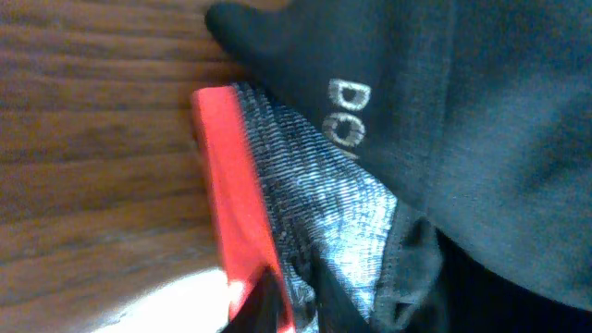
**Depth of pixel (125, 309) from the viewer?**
8.3 cm

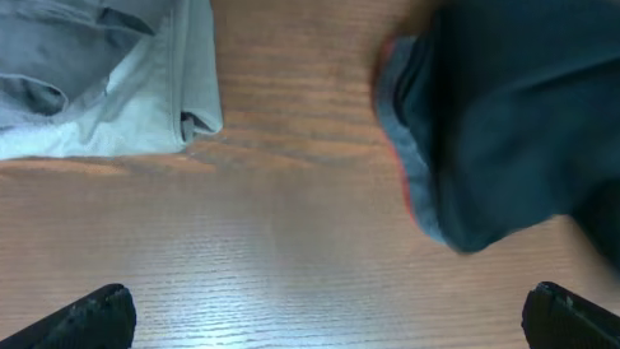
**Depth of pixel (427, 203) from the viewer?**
33.6 cm

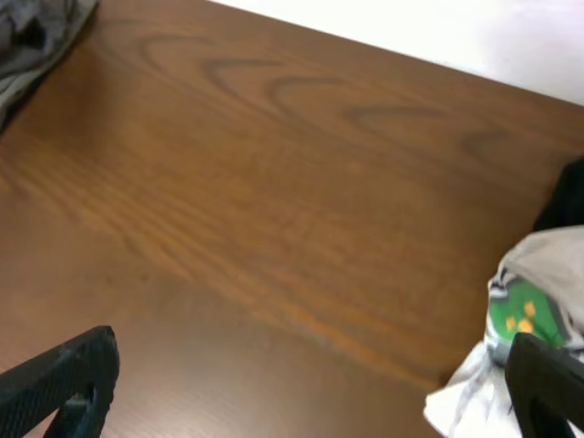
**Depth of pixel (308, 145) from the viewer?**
44.8 cm

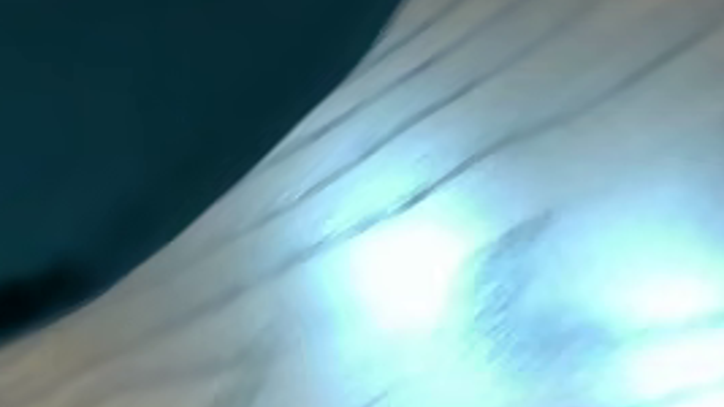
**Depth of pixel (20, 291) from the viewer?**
20.7 cm

